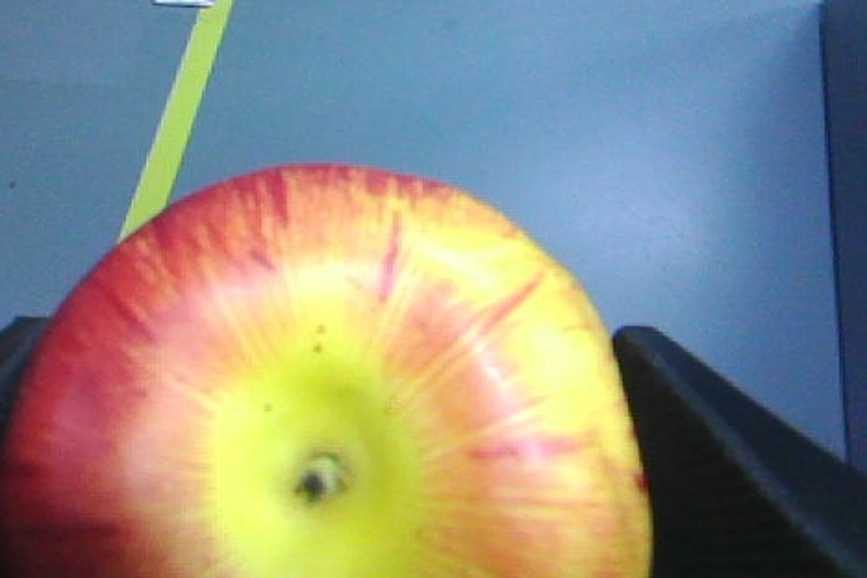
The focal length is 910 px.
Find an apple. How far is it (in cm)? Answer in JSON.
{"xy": [325, 406], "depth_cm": 9.4}
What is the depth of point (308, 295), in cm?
9.8
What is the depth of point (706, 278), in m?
1.178
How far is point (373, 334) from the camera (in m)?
0.096
